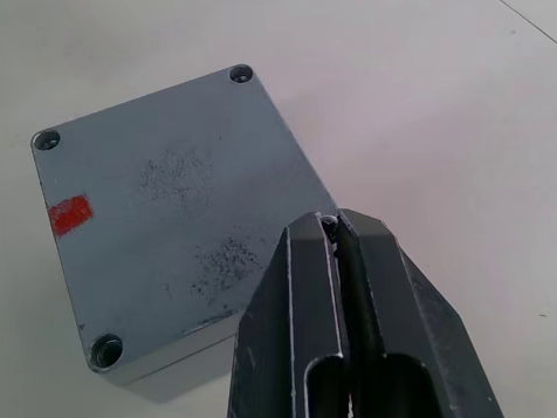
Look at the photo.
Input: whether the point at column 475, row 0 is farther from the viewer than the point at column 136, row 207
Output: Yes.
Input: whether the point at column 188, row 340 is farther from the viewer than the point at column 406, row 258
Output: Yes.
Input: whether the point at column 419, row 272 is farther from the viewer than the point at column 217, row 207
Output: No.
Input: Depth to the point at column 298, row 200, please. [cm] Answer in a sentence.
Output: The point at column 298, row 200 has a depth from the camera of 11 cm.
